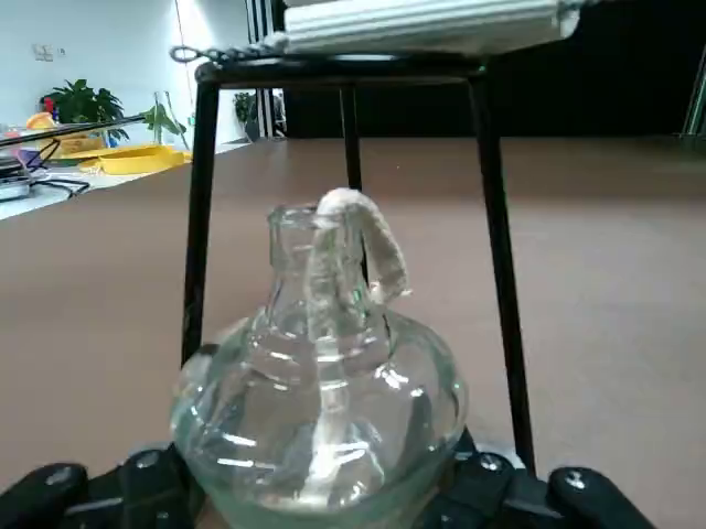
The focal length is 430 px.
Could you estimate how far the white clay triangle is from the fingertips of the gripper? (Unit: centimetres) No need to be exact. Spell it out. Twelve centimetres.
